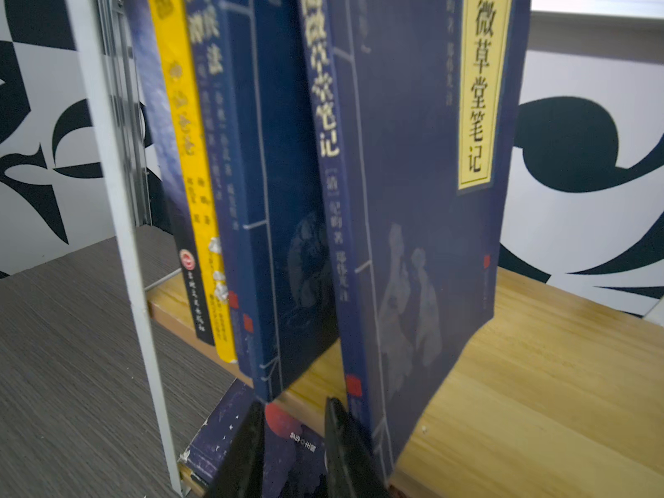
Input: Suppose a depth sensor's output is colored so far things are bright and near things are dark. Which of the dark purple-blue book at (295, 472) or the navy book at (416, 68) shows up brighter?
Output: The dark purple-blue book.
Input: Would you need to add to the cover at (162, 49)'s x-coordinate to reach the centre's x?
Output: Yes.
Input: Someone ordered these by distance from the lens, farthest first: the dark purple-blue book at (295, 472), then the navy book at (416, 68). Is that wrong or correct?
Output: Correct.
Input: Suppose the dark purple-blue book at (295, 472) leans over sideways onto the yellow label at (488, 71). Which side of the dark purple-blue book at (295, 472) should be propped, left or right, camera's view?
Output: Right.
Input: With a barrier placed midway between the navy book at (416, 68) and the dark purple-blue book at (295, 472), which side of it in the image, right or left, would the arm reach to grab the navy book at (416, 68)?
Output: Right.
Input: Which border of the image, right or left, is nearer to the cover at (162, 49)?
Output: Left.
